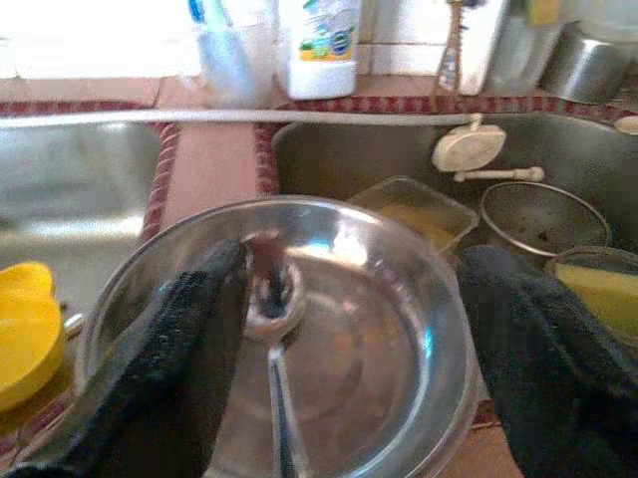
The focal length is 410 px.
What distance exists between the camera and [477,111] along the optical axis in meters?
0.432

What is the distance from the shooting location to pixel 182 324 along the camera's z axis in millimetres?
65

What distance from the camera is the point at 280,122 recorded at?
0.371 metres

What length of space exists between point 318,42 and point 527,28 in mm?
211

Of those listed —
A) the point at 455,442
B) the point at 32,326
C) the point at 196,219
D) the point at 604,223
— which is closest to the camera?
the point at 455,442

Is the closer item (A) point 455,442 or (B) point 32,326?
(A) point 455,442

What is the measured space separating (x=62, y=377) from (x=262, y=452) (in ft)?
0.813

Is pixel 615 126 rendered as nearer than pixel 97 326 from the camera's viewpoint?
No

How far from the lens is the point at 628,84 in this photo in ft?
1.519

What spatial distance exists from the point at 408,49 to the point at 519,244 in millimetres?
252

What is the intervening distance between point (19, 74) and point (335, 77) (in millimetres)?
328

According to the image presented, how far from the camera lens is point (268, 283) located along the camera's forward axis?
0.220m

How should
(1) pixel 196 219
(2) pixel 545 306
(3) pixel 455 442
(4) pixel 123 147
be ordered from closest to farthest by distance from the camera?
(2) pixel 545 306 < (3) pixel 455 442 < (1) pixel 196 219 < (4) pixel 123 147

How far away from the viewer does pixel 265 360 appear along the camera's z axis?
0.655 ft

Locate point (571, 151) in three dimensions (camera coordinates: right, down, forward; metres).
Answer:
(0.289, -0.097, 0.452)

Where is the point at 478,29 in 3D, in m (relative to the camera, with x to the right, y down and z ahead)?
(0.159, -0.207, 0.396)

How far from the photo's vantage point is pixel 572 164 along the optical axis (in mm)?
456

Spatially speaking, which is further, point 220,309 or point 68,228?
point 68,228

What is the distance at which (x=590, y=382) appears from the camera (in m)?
0.057

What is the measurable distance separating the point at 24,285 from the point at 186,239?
0.758 ft

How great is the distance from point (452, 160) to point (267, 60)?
0.222 meters

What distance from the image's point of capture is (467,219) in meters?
0.417

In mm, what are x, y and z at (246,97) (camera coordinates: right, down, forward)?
(-65, -126, 361)
